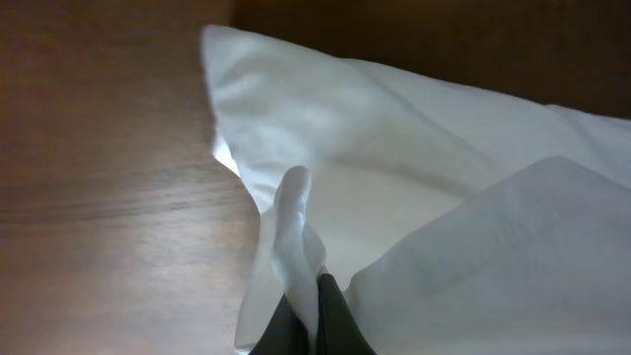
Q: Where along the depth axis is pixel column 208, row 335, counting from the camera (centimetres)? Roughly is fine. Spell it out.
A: thirty-two centimetres
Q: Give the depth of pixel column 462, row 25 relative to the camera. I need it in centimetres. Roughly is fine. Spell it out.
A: sixteen centimetres
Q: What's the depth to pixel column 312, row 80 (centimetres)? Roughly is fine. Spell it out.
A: seventeen centimetres
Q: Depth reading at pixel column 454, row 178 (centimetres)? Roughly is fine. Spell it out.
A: twenty centimetres
